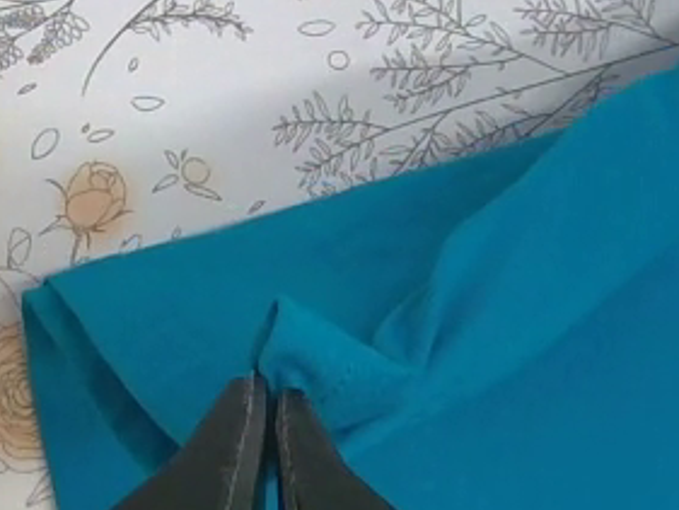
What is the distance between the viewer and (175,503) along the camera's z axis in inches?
3.62

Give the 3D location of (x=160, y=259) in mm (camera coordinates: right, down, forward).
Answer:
(-49, 1, 256)

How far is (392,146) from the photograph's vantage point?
292 millimetres

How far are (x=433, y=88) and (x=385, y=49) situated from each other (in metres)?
0.019

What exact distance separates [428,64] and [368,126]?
1.11 inches

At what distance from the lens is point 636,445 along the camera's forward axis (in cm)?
29.7

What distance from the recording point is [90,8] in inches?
10.23

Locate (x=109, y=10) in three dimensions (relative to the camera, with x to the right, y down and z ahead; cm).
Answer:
(-6.4, -6.8, 26.2)

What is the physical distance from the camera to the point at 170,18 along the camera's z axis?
26.8 centimetres

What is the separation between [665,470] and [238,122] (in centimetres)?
17.0

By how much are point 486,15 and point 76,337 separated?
6.32 inches

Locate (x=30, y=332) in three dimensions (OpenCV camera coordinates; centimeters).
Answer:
(-8.4, 2.1, 25.2)

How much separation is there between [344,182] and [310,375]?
14.0 cm

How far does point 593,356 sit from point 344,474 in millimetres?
204

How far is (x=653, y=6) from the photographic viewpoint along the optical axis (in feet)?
1.066

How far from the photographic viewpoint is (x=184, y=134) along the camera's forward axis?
269mm

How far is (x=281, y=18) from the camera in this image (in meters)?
0.279

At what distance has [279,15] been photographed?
0.279 m
